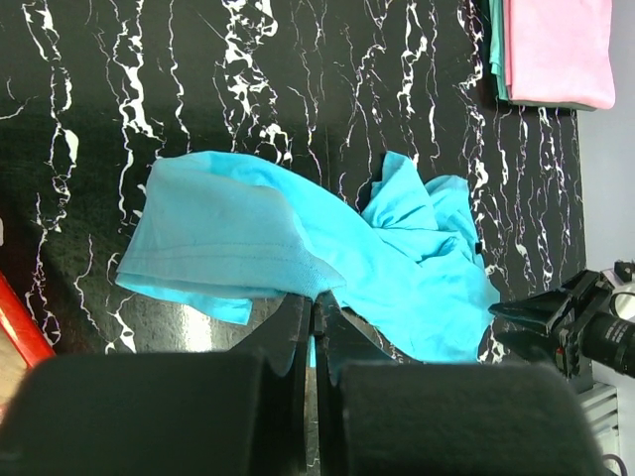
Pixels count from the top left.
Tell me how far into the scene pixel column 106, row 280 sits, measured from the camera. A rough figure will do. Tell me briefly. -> Looks like 326 millimetres.
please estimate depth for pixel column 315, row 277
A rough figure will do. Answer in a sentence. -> Pixel column 315, row 277 sits about 146 millimetres away.
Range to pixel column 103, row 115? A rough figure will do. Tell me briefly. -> About 327 millimetres.
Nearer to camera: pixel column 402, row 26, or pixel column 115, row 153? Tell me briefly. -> Pixel column 115, row 153, I think.
